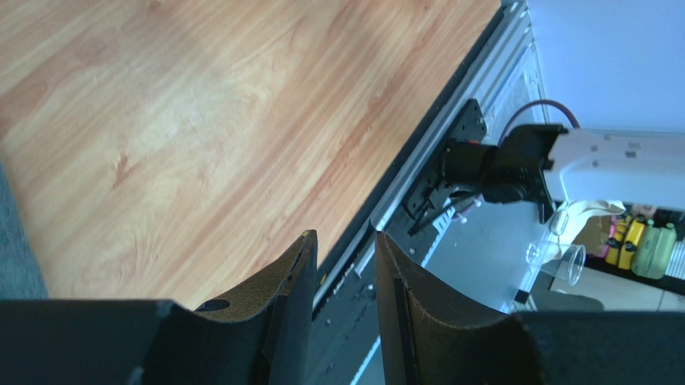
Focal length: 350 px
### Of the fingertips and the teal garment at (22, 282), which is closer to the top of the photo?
The fingertips.

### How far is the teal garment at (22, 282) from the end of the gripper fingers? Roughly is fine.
7 in.

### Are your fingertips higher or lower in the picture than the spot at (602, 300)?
Higher.

